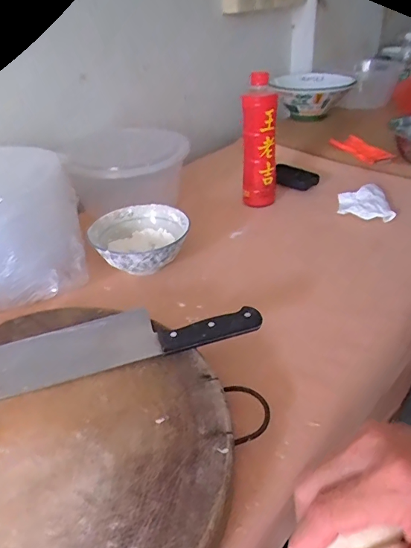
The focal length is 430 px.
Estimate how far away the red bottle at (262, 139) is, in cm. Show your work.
Edges: (259, 71), (259, 207)
Real span ≈ 24.1 cm
Apparent span = 207 - 71 = 136 px
Distance = focal length · real span / apparent span = 430 · 24.1 / 136 = 76.2 cm
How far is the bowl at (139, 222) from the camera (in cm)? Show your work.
Edges: (87, 231), (188, 231)
Real span ≈ 15.5 cm
Apparent span = 188 - 87 = 101 px
Distance = focal length · real span / apparent span = 430 · 15.5 / 101 = 66.0 cm
